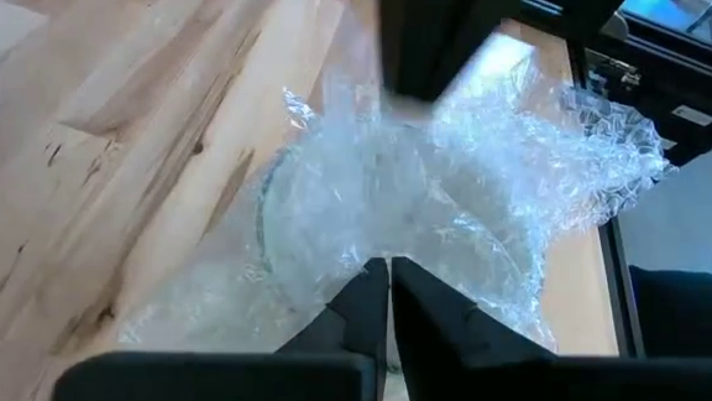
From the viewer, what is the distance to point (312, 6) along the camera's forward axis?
337mm

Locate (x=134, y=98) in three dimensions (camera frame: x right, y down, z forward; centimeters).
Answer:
(-13.5, -6.2, 24.0)

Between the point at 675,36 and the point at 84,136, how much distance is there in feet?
1.70

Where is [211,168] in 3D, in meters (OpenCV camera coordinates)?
(-0.084, -0.018, 0.231)

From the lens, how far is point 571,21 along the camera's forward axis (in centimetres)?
39.3

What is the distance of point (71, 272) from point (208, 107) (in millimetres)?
123

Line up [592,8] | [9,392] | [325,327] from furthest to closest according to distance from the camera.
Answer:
[592,8], [9,392], [325,327]

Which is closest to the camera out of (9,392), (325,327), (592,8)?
(325,327)

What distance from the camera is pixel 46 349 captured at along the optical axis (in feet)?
0.55

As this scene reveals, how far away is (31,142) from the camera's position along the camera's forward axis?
0.21 m

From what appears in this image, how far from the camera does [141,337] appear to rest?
175 mm

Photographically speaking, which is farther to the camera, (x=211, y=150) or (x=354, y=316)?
(x=211, y=150)

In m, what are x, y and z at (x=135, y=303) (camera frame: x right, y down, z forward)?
(-0.104, 0.049, 0.183)

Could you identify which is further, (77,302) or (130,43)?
(130,43)

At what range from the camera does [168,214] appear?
0.690 ft

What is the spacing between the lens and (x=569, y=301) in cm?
24.6

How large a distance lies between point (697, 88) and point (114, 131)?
531mm

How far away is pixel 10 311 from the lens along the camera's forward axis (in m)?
0.17

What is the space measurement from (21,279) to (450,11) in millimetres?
209

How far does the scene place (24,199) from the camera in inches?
7.60

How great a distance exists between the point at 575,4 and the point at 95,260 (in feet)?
1.46

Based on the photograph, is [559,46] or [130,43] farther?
[559,46]

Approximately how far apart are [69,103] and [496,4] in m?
0.24
